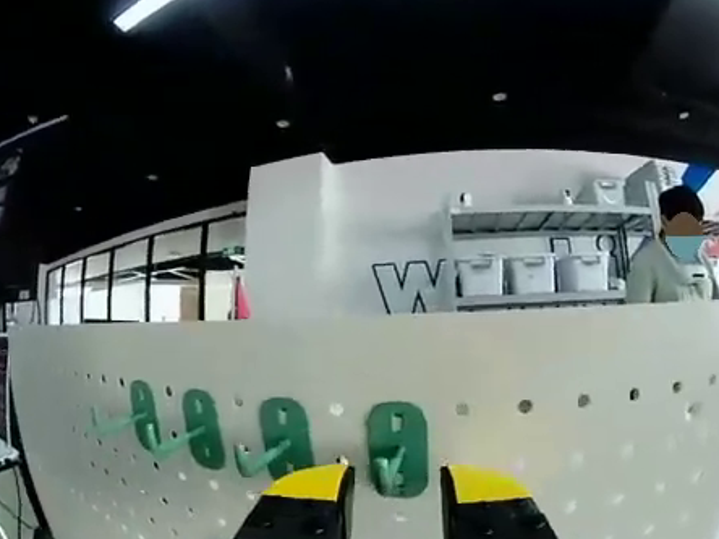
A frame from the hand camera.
In this picture, how far from the camera is the spot at (109, 363)? A rough figure will do. Tell me briefly.
In this image, the depth of the spot at (109, 363) is roughly 18 centimetres.

In this picture, how far from the camera is the spot at (345, 305)? A rough figure will do. Tell me briefly.
In this image, the depth of the spot at (345, 305) is roughly 275 centimetres.

In this picture, how far from the camera is the spot at (242, 54)? A rough figure will do. Tell me briefly.
In this image, the depth of the spot at (242, 54) is roughly 185 centimetres.

